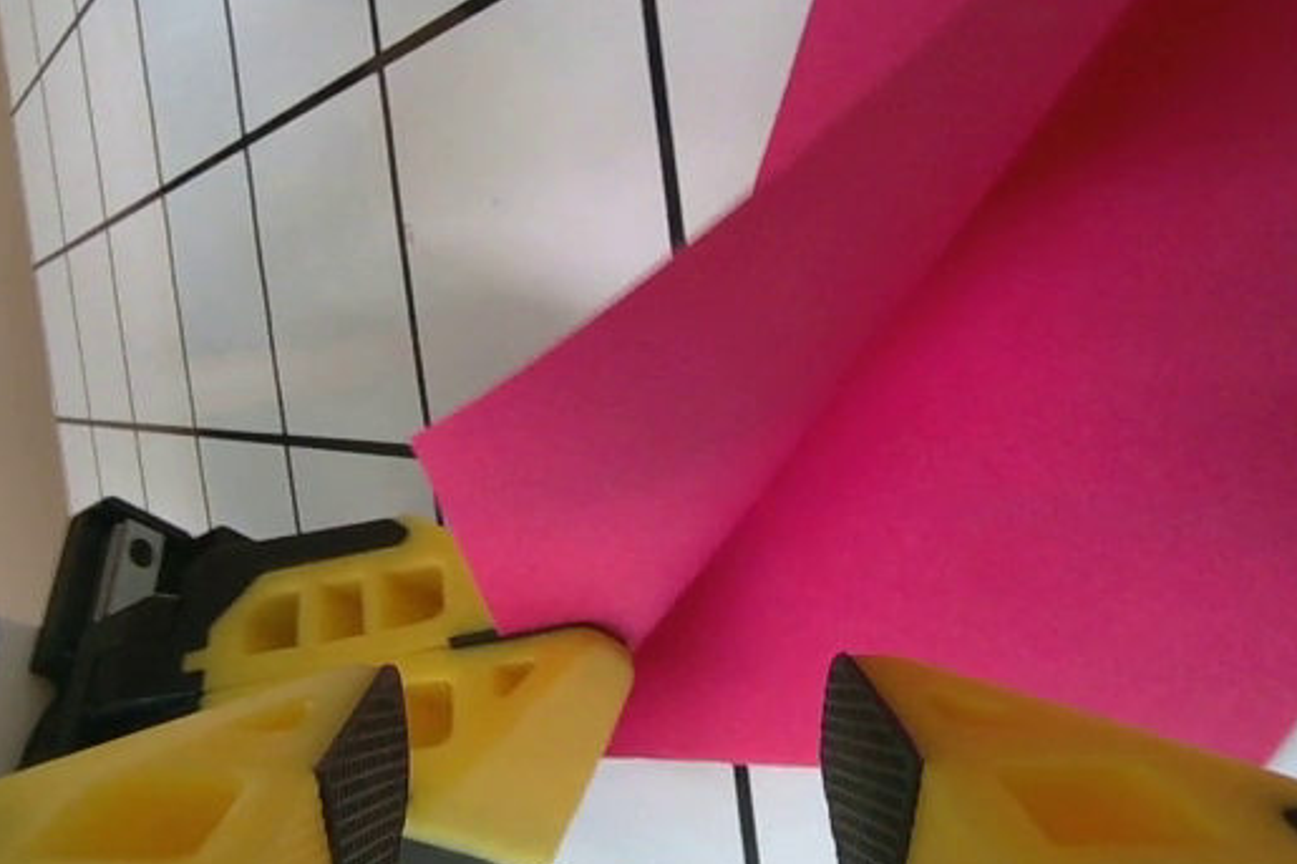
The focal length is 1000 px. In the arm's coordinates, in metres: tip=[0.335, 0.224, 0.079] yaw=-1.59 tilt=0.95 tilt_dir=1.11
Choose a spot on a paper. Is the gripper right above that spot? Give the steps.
Paper: at (1016, 399)
Spot straight below the gripper: (1000, 561)
Offset right in the image: about 0.002 m
Offset up in the image: about 0.022 m
Image right, in the arm's axes = (cos(yaw), sin(yaw)) = (cos(-1.59), sin(-1.59)) = (-0.019, -1.000)
Image up, in the arm's axes = (-sin(yaw), cos(yaw)) = (1.000, -0.019)
Move = offset right * image right + offset up * image up = 0.002 * (-0.019, -1.000) + 0.022 * (1.000, -0.019) = (0.022, -0.002) m
New position = tip + move = (0.335, 0.224) + (0.022, -0.002) = (0.357, 0.222) m
Distance to move = sqrt(0.022^2 + (-0.002)^2) = 0.022 m
Lined up (within 0.02 m)? 0.022 >= 0.02, so no
